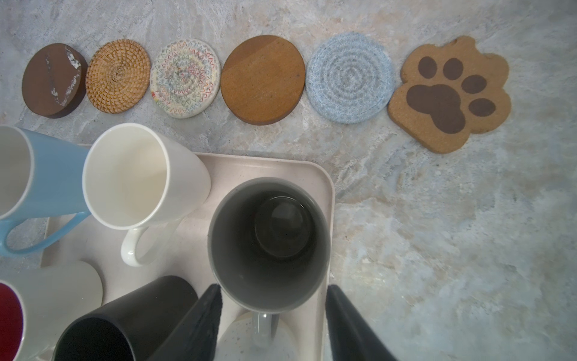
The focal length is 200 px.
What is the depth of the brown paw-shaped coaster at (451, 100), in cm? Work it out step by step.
Real span ≈ 11.4 cm
Edges: (420, 142), (480, 52)
Span in pixels = √((480 − 420)² + (142 − 52)²) = 108 px
Depth = focal length × real span / span in pixels = 200 × 11.4 / 108 = 21.1 cm
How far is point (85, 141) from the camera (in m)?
0.301
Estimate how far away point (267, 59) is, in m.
0.257
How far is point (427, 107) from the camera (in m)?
0.226
